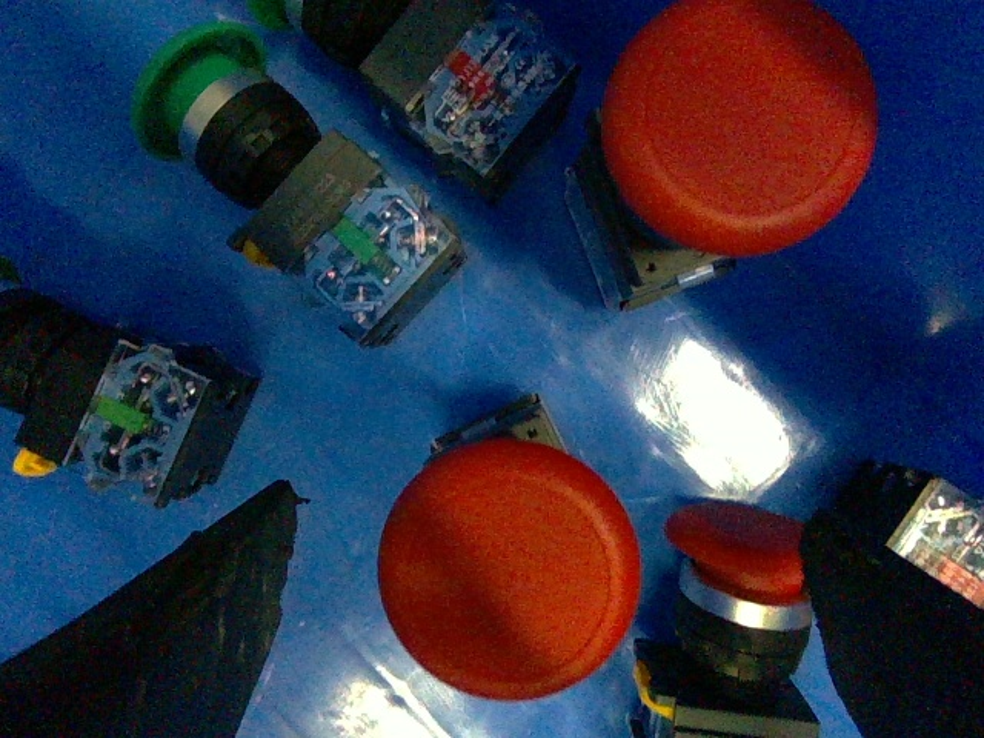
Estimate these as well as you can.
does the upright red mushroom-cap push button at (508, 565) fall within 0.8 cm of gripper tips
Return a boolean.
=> false
